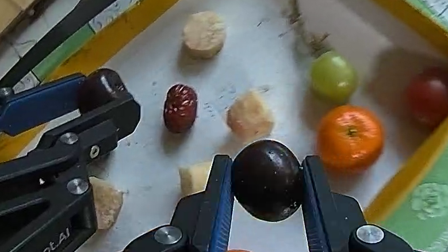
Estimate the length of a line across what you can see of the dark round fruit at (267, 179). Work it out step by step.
Actual size ≈ 2.7 cm
Edge pixels: (267, 139), (267, 221)
Size in the image = 221 − 139 = 82 px
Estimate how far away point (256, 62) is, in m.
0.23
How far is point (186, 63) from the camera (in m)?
0.23
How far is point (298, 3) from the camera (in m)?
0.24
